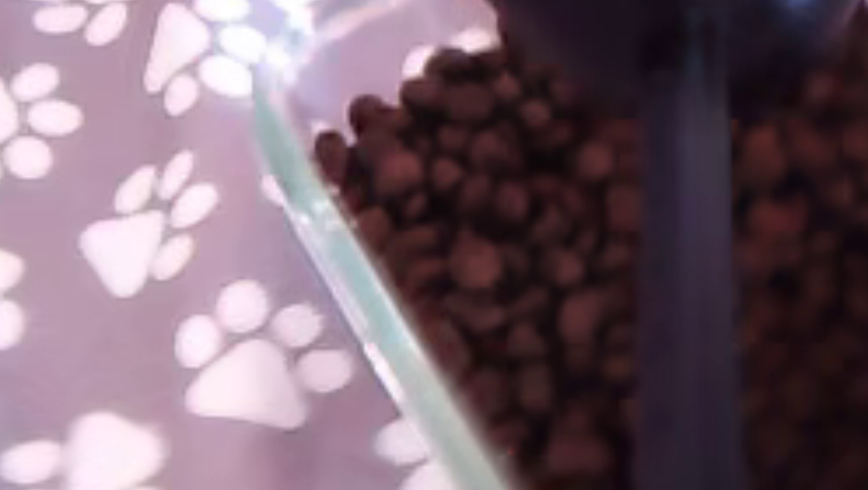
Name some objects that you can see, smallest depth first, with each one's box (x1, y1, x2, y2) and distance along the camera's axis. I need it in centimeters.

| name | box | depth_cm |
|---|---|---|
| brown coffee bean | [542, 424, 616, 480] | 25.3 |
| brown coffee bean | [556, 290, 606, 346] | 26.0 |
| brown coffee bean | [448, 238, 504, 294] | 26.4 |
| brown coffee bean | [606, 186, 644, 234] | 26.8 |
| brown coffee bean | [371, 147, 424, 203] | 27.3 |
| brown coffee bean | [441, 84, 497, 126] | 28.1 |

